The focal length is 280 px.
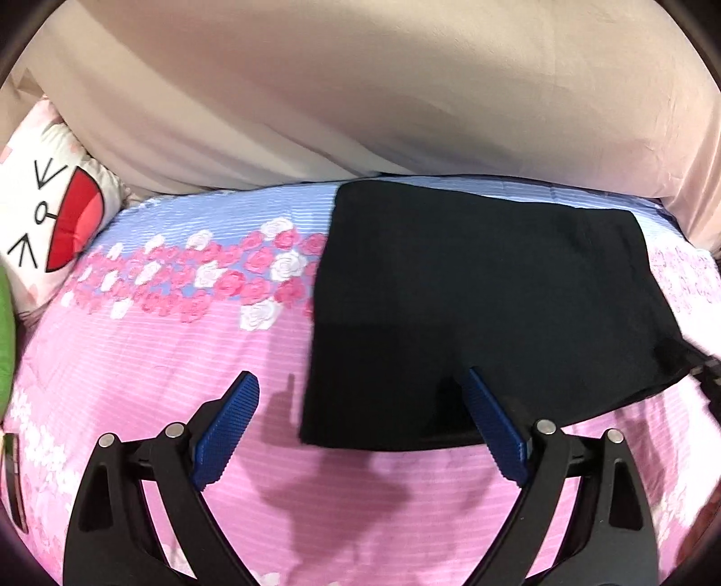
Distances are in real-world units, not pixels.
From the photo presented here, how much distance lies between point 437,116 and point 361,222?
12.2 centimetres

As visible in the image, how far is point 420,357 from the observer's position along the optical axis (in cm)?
13.4

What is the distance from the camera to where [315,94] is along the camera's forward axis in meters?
0.20

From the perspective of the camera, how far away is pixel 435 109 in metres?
0.19

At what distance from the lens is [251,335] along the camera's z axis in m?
0.20

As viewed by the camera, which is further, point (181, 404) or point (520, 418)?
point (181, 404)

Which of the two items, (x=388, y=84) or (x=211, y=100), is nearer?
(x=388, y=84)

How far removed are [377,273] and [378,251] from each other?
0.058 feet

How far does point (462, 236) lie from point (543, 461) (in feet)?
0.49

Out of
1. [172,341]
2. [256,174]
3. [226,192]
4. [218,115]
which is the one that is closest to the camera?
[172,341]

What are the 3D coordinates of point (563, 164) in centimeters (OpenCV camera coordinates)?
(22.6, -14.1, 21.8)

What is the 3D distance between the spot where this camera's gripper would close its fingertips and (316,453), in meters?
0.06

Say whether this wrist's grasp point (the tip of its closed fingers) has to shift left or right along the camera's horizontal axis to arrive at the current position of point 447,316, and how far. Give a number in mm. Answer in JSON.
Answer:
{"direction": "right", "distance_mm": 47}

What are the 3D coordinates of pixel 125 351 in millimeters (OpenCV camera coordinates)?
(-226, 57, 192)

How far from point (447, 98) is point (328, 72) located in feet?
0.32

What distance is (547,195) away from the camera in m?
0.27

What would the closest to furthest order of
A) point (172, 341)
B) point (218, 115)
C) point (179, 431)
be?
1. point (179, 431)
2. point (172, 341)
3. point (218, 115)

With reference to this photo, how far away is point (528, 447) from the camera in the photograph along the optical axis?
60 millimetres

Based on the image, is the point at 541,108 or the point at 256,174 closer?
the point at 541,108

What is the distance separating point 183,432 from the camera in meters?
0.06

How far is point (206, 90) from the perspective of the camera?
0.20 meters

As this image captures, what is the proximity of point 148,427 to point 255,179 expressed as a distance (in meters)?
0.31

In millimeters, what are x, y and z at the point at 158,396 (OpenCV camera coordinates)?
(-158, 81, 166)

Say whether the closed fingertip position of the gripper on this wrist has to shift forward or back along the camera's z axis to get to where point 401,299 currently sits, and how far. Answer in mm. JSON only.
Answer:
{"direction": "forward", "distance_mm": 20}

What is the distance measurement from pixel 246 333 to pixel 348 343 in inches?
3.91

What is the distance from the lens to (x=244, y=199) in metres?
0.33

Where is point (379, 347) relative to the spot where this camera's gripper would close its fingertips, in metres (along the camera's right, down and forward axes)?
(0.011, -0.007, 0.009)
